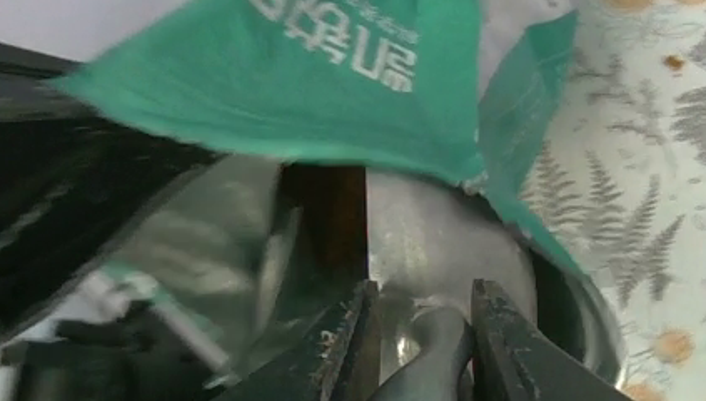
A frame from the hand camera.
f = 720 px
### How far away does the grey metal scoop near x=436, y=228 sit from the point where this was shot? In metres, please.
around 0.166 m

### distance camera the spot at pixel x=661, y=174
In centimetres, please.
around 39.2 cm

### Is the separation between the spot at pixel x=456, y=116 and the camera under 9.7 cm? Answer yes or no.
no

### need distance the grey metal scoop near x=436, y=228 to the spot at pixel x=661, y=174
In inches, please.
around 10.8 in

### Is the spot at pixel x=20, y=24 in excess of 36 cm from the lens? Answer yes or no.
yes

